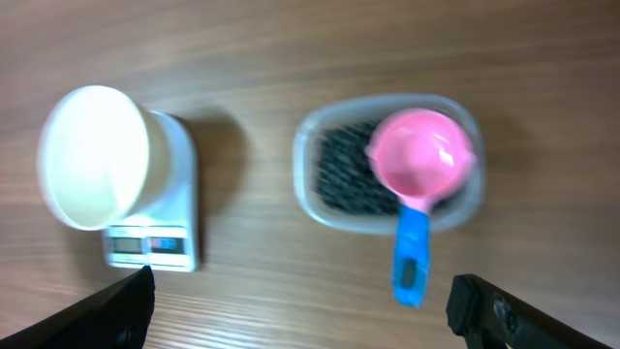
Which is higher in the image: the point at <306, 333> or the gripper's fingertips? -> The gripper's fingertips are higher in the image.
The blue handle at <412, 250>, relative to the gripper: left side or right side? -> For the blue handle at <412, 250>, it's right.
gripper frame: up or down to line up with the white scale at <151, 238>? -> Go down.
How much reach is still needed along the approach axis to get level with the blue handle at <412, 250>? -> That'd be 14.0 centimetres.
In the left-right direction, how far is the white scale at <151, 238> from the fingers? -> For the white scale at <151, 238>: 21.5 centimetres left.
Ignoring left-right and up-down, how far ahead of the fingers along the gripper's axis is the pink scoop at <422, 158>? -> About 18.2 centimetres, forward only.
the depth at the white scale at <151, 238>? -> 42.9 centimetres or so.
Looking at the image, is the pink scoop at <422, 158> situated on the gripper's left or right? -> It's right for the pink scoop at <422, 158>.
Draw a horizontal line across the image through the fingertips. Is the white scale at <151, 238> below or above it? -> The white scale at <151, 238> appears above the fingertips in the image.
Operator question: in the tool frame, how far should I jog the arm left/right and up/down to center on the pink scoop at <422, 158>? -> Move the gripper 9.9 centimetres right and 3.0 centimetres down.
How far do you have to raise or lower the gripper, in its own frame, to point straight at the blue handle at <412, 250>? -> It's 9.5 centimetres down.
